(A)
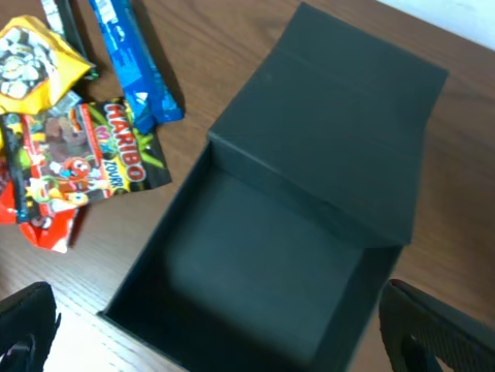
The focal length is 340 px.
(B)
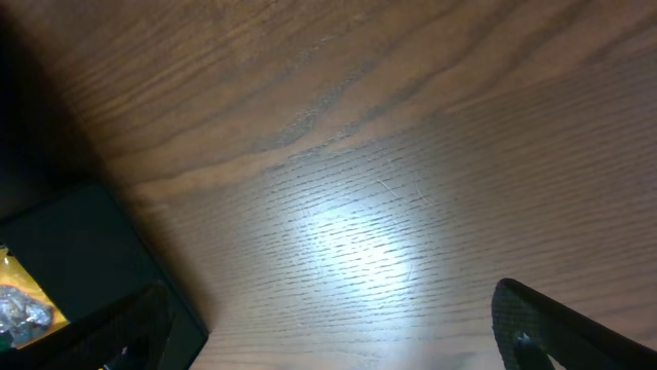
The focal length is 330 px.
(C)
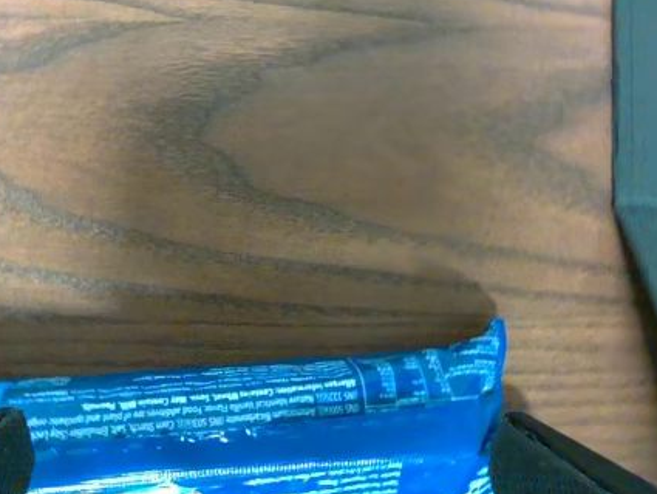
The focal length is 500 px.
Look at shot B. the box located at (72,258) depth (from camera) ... 0.222 metres
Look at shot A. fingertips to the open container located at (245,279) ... 0.270 metres
